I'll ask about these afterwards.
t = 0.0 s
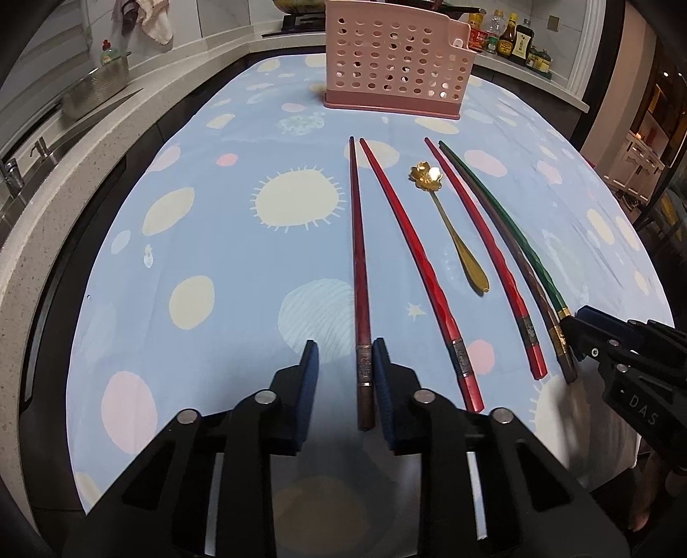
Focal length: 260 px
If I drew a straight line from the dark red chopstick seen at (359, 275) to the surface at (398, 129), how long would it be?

0.195m

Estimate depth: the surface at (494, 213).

0.184m

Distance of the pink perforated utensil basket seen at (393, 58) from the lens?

0.220m

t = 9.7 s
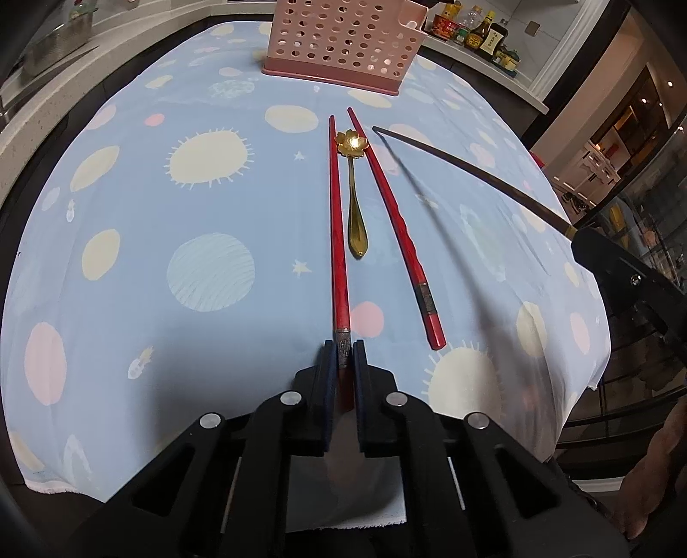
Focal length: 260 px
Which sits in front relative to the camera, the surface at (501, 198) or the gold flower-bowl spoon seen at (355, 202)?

The gold flower-bowl spoon seen at (355, 202)

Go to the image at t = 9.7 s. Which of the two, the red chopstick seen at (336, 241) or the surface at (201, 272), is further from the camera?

The red chopstick seen at (336, 241)

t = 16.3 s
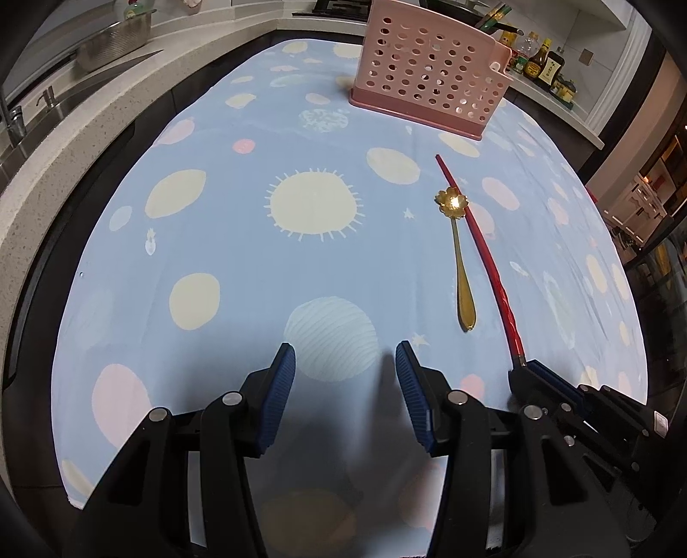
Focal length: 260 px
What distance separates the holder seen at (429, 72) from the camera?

0.215m

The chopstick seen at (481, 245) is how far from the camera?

0.186m

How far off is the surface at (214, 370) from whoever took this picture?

0.116m

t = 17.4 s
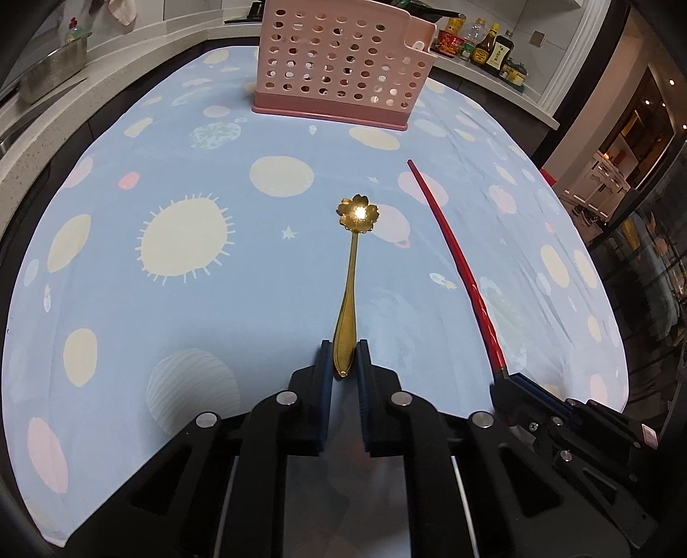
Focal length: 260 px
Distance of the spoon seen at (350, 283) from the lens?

0.151m

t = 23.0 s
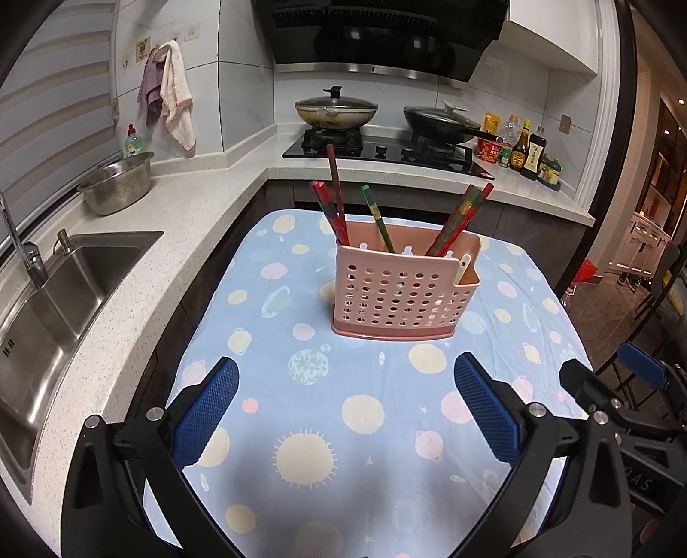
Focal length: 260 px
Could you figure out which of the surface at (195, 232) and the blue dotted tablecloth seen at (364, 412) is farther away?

The surface at (195, 232)

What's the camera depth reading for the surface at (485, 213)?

0.799m

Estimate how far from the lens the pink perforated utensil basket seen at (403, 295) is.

0.306m

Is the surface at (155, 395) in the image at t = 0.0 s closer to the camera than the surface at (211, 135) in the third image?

Yes

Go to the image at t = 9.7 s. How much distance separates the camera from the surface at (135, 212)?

0.126m

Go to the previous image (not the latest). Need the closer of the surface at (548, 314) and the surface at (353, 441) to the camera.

The surface at (353, 441)

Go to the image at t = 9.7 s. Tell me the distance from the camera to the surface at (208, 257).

0.129m

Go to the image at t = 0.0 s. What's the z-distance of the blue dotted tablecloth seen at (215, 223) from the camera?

0.168m

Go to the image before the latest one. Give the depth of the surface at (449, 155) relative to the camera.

0.268m

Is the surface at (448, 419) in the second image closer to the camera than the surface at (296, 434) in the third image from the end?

Yes

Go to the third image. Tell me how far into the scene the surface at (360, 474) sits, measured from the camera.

0.103m

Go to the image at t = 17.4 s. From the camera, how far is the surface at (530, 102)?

0.676m

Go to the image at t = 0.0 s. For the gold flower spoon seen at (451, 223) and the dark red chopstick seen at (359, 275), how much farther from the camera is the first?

0.026m

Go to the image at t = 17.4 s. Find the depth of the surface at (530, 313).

0.174m

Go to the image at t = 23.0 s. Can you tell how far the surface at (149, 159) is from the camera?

0.551m

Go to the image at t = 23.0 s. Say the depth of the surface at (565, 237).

0.817m

